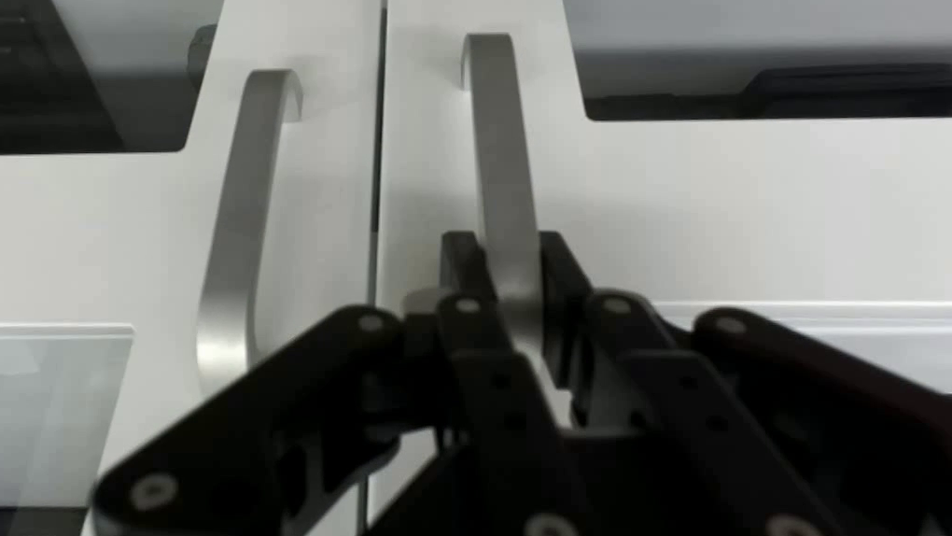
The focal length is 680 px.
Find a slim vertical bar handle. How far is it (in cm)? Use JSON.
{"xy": [508, 232], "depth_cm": 15.8}
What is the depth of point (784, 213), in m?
0.196
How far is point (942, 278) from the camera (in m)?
0.183
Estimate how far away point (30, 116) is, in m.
0.464
